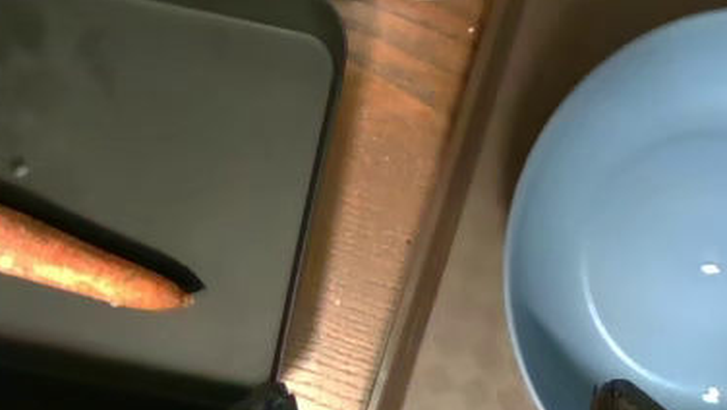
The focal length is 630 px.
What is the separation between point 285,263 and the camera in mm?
284

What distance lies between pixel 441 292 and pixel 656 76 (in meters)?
0.13

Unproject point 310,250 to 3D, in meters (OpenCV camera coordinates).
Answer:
(-0.022, 0.020, 0.285)

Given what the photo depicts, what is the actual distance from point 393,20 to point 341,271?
0.12 m

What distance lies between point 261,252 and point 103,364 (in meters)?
0.08

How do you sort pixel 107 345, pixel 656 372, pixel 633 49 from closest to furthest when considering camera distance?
pixel 633 49, pixel 656 372, pixel 107 345

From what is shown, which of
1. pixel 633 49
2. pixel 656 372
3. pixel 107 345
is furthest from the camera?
pixel 107 345

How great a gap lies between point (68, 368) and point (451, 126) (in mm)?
198

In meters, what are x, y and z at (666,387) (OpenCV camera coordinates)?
(0.134, 0.081, 0.264)

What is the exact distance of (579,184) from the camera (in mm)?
256

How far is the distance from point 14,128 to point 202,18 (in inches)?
3.74

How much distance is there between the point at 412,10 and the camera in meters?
0.28

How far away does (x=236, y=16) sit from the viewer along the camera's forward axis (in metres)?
0.29

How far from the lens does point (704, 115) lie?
0.848 feet

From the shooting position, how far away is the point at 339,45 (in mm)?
275

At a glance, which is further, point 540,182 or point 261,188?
point 261,188

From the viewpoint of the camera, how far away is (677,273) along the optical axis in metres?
0.27

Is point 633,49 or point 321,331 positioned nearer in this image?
point 633,49

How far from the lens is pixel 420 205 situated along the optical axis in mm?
282

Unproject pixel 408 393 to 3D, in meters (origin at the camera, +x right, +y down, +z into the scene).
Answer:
(0.021, 0.083, 0.280)

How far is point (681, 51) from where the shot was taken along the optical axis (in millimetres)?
237

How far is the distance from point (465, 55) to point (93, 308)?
19.8cm

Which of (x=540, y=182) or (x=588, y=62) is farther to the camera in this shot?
(x=588, y=62)
